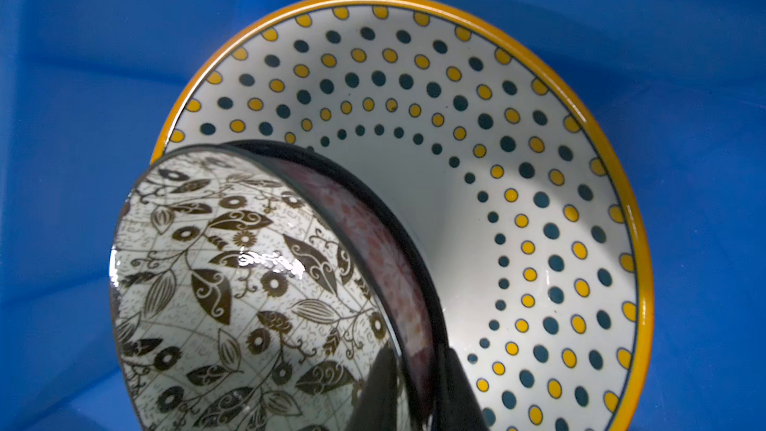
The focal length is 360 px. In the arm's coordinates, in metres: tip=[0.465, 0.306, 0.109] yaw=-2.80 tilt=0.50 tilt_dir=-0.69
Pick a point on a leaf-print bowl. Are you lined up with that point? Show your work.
Leaf-print bowl: at (270, 310)
Spot straight below the gripper: (449, 279)
Offset right in the image ≈ -0.070 m
Offset up in the image ≈ -0.008 m
Image right, in the arm's axes = (cos(yaw), sin(yaw)) = (cos(-2.80), sin(-2.80)) = (-0.942, -0.335)
Image up, in the arm's axes = (-sin(yaw), cos(yaw)) = (0.335, -0.942)
Move = offset right · image right + offset up · image up = -0.070 · (-0.942, -0.335) + (-0.008) · (0.335, -0.942) = (0.063, 0.031) m
New position = tip + move = (0.465, 0.306) + (0.063, 0.031) = (0.528, 0.337) m
Distance to move = √(0.063² + 0.031²) = 0.070 m
Lined up (within 0.02 m)? 0.070 ≥ 0.02, so no
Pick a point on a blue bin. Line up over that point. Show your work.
Blue bin: at (718, 24)
Spot straight below the gripper: (449, 279)
Offset right in the image ≈ 0.077 m
Offset up in the image ≈ 0.084 m
Image right, in the arm's axes = (cos(yaw), sin(yaw)) = (cos(-2.80), sin(-2.80)) = (-0.942, -0.335)
Image up, in the arm's axes = (-sin(yaw), cos(yaw)) = (0.335, -0.942)
Move = offset right · image right + offset up · image up = 0.077 · (-0.942, -0.335) + 0.084 · (0.335, -0.942) = (-0.044, -0.105) m
New position = tip + move = (0.465, 0.306) + (-0.044, -0.105) = (0.421, 0.201) m
Distance to move = √((-0.044)² + (-0.105)²) = 0.114 m
Lined up before the move (within 0.02 m)? 0.114 ≥ 0.02, so no
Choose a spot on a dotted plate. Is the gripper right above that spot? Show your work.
Dotted plate: at (380, 79)
Spot straight below the gripper: (449, 279)
Offset right in the image ≈ -0.027 m
Offset up in the image ≈ 0.081 m
Image right, in the arm's axes = (cos(yaw), sin(yaw)) = (cos(-2.80), sin(-2.80)) = (-0.942, -0.335)
Image up, in the arm's axes = (-sin(yaw), cos(yaw)) = (0.335, -0.942)
Move = offset right · image right + offset up · image up = -0.027 · (-0.942, -0.335) + 0.081 · (0.335, -0.942) = (0.053, -0.067) m
New position = tip + move = (0.465, 0.306) + (0.053, -0.067) = (0.518, 0.239) m
Distance to move = √(0.053² + (-0.067)²) = 0.085 m
Lined up (within 0.02 m)? 0.085 ≥ 0.02, so no
